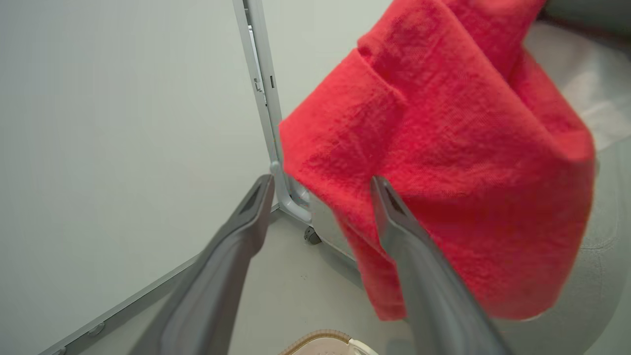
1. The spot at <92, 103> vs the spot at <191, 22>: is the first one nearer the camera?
Yes
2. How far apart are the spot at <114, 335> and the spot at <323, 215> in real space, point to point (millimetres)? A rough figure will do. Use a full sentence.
A straight line from the spot at <114, 335> to the spot at <323, 215> would be 608 millimeters long.
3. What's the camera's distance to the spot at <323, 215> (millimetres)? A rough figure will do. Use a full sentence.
The distance from the camera to the spot at <323, 215> is 585 millimeters.
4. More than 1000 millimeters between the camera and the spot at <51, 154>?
No
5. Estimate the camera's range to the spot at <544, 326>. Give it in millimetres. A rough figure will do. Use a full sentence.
The spot at <544, 326> lies at roughly 302 millimeters from the camera.
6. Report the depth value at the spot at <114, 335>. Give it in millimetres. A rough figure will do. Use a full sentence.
From the lens, the spot at <114, 335> is about 574 millimeters away.
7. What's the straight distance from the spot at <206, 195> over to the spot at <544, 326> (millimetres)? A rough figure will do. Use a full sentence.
The actual distance between the spot at <206, 195> and the spot at <544, 326> is close to 716 millimeters.
